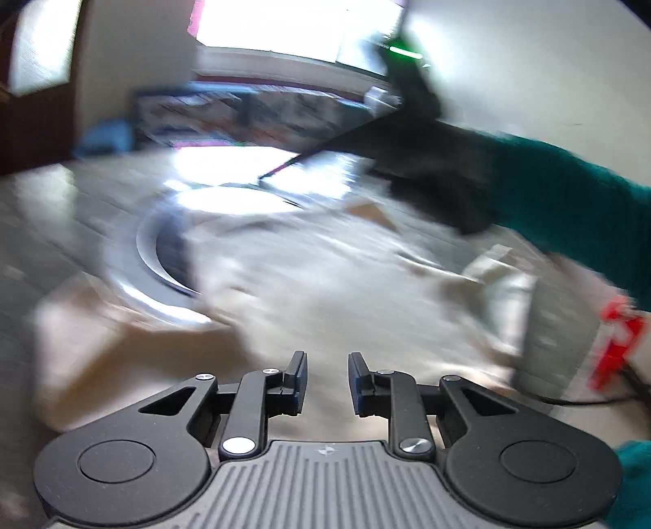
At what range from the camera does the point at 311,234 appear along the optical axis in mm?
370

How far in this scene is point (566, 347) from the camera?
32.1cm

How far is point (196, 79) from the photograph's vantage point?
167.2 cm

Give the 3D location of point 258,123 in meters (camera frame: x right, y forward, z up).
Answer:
(-0.434, 1.657, 1.009)

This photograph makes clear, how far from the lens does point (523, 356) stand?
11.31 inches

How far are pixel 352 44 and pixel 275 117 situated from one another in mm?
1691

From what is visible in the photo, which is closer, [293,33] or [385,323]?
[385,323]

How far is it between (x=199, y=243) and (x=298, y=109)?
180.1 centimetres

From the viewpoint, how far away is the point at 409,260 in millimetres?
366

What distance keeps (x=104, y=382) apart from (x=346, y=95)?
3.09 meters

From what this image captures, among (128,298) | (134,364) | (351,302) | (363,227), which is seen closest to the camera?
(134,364)

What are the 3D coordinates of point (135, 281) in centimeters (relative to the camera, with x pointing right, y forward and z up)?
(-18.2, 24.5, 0.4)

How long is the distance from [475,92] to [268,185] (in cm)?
250.9

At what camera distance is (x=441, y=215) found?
0.781 feet

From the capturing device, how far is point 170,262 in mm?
278

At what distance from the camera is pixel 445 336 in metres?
0.28

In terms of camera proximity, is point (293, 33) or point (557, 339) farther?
point (293, 33)

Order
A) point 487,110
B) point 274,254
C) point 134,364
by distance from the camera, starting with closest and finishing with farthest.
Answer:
point 134,364 → point 274,254 → point 487,110

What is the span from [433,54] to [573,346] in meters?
3.02

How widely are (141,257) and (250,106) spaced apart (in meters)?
1.73

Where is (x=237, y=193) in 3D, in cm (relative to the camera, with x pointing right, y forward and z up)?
(-13.5, 42.5, 13.8)

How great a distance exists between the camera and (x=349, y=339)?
246 millimetres

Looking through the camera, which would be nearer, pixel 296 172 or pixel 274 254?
pixel 274 254
